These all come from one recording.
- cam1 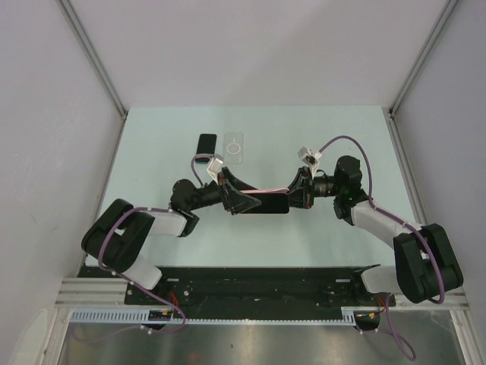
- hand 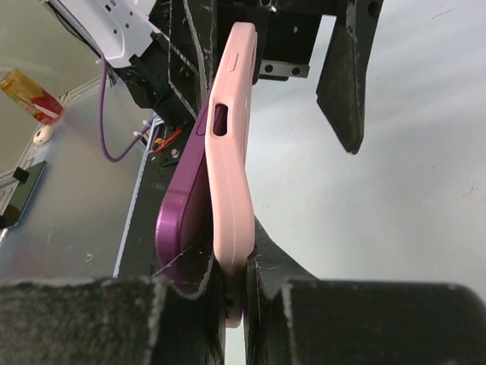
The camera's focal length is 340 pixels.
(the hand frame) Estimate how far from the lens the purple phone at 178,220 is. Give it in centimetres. 10.1
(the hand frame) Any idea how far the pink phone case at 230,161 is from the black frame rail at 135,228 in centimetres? 40.3
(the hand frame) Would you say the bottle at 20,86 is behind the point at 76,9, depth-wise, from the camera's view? yes
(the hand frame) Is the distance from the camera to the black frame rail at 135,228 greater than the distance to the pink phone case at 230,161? yes
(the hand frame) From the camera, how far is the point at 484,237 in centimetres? 27.3
